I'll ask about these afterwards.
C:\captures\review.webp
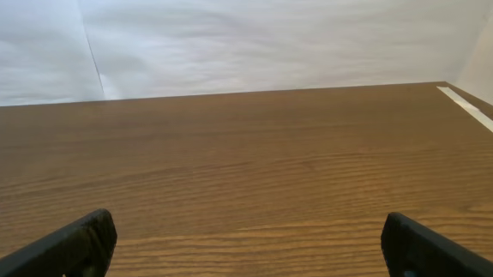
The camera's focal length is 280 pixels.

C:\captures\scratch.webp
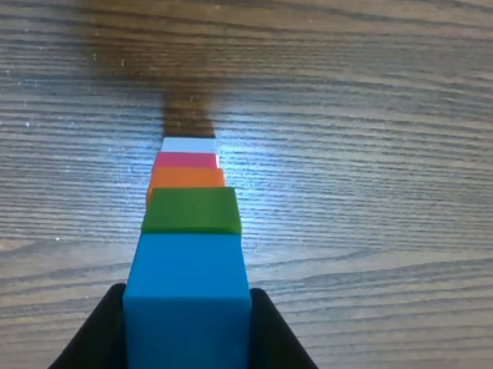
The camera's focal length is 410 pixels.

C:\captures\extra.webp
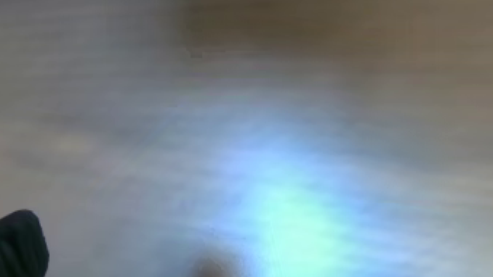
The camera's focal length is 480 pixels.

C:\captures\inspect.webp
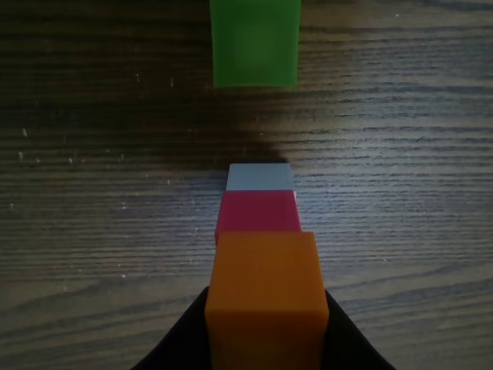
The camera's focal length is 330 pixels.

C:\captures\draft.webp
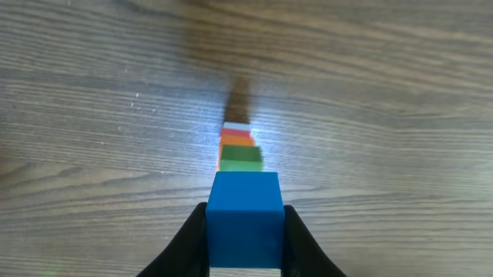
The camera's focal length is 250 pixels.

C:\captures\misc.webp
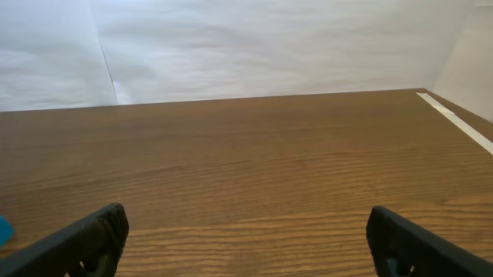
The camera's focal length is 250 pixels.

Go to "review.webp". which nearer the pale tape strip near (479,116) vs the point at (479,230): The point at (479,230)
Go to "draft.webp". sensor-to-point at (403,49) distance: 22.7 cm
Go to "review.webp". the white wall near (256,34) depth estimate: 57.2 cm
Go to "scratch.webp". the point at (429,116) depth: 20.9 cm
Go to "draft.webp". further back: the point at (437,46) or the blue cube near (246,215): The point at (437,46)
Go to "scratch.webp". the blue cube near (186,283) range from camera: 8.4 cm
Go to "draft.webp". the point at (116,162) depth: 25.2 cm
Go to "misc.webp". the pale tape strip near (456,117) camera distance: 52.7 cm
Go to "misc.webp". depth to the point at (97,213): 8.6 cm
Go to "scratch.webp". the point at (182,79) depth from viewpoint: 18.8 cm
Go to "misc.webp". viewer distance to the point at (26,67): 54.1 cm
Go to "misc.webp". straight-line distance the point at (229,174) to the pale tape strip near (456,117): 49.9 cm
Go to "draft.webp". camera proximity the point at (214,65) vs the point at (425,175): The point at (214,65)
